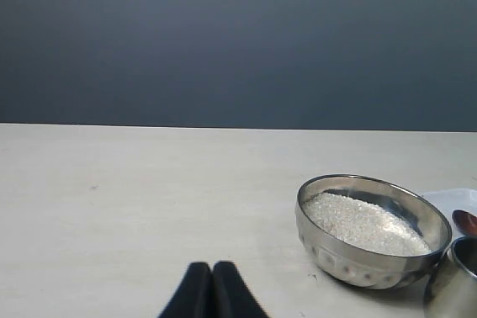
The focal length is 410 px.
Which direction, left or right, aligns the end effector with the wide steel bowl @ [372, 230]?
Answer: Going by the photo, right.
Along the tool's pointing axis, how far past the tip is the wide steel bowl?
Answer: Around 299 millimeters to go.
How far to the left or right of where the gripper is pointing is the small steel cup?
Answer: Roughly 200 millimeters to the right for the small steel cup.
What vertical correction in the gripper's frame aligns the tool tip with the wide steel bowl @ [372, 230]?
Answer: For the arm to point straight at the wide steel bowl @ [372, 230], its up/down shift in gripper coordinates is 131 millimeters down.
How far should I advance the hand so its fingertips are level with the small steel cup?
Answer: Close to 185 millimeters.
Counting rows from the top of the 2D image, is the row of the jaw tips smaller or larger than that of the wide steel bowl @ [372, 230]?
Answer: The row number is larger for the jaw tips.
